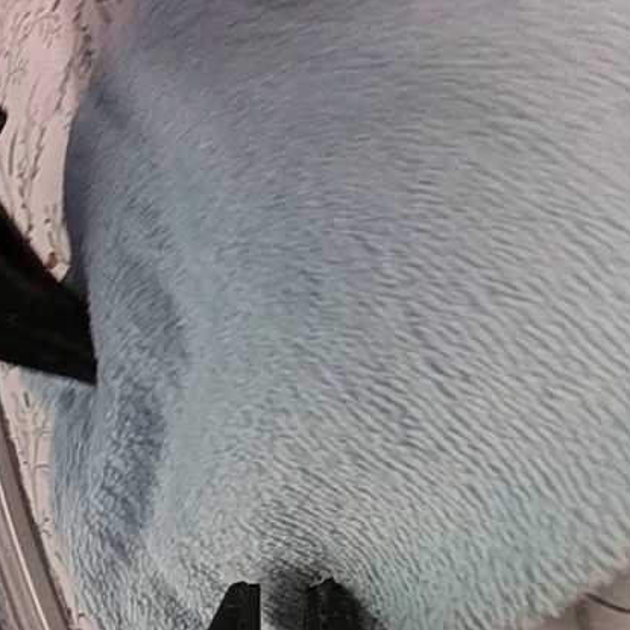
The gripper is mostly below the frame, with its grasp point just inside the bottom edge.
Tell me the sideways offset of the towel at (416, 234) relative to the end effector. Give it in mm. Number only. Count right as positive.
21
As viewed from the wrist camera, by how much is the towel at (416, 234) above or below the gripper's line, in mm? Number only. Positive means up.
68
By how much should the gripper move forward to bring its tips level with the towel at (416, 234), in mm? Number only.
15
